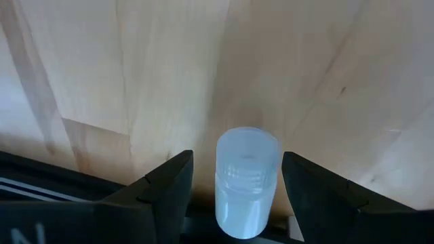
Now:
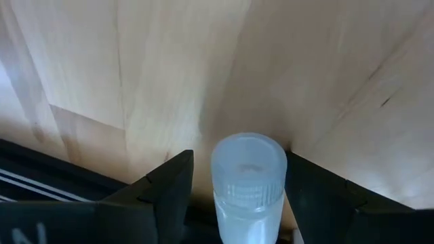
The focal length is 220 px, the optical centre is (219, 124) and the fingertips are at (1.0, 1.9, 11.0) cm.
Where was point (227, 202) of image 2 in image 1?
[229, 185]
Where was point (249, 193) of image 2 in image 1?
[250, 175]
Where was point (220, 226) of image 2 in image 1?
[218, 213]
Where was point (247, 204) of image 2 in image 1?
[247, 185]
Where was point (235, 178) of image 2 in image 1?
[237, 164]
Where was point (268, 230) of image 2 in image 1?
[262, 210]
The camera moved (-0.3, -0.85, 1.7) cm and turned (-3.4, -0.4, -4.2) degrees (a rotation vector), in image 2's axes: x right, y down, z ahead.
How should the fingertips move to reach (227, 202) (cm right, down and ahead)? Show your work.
Match in image 1: (229, 185)
Lens distortion: small
With the camera's turn undone = (229, 185) rotated by (3.4, 0.4, 4.2) degrees = (226, 172)
Disparity in y = 172 - 202 = -30 px
Pixels from centre = 172 - 124 = 48 px
Depth = (focal length * move down - pixels from centre * move ahead) / disparity = (220 * (-0.85) - 48 * 1.7) / (-30) = (-187 - 81.6) / (-30) = -268.6 / (-30) = 9.0 cm
Right of the camera = (x - centre x) * depth / focal length = (227 - 219) * 9.0 / 220 = 0.3 cm
Down from the camera = (y - centre y) * depth / focal length = (202 - 124) * 9.0 / 220 = 3.2 cm
Offset = (right, down, depth) - fingertips = (0.3, 3.2, 9.0) - (1.0, 1.9, 11.0) = (-0.7, 1.3, -2.0) cm
Is that point where the fingertips would close? yes
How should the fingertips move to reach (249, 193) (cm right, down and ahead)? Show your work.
Match in image 1: (250, 175)
Lens distortion: small
With the camera's turn undone = (250, 175) rotated by (3.4, 0.4, 4.2) degrees = (248, 164)
Disparity in y = 164 - 193 = -29 px
Pixels from centre = 164 - 124 = 40 px
Depth = (focal length * move down - pixels from centre * move ahead) / disparity = (220 * (-0.85) - 40 * 1.7) / (-29) = (-187 - 68) / (-29) = -255 / (-29) = 8.8 cm
Right of the camera = (x - centre x) * depth / focal length = (249 - 219) * 8.8 / 220 = 1.2 cm
Down from the camera = (y - centre y) * depth / focal length = (193 - 124) * 8.8 / 220 = 2.8 cm
Offset = (right, down, depth) - fingertips = (1.2, 2.8, 8.8) - (1.0, 1.9, 11.0) = (0.2, 0.9, -2.2) cm
Is that point where the fingertips would close? yes
